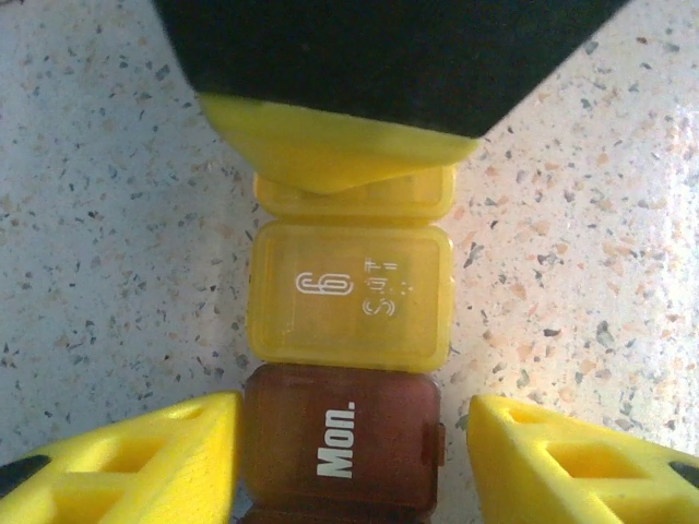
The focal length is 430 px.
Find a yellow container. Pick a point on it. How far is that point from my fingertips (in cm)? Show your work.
Where the fingertips would meet: at (355, 417), depth ≈ 9.3 cm
Yellow container: at (353, 297), depth ≈ 8.4 cm
Ahead = object depth − fingertip depth = 8.4 − 9.3 = -0.9 cm
Right of the fingertips ≈ -0.1 cm
Down from the fingertips ≈ -2.7 cm
Total distance = √(ahead² + right² + down²) = √((-0.9)² + (-0.1)² + (-2.7)²) = 2.8 cm
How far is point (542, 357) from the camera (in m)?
0.101
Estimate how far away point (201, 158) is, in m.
0.116
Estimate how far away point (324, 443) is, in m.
0.082
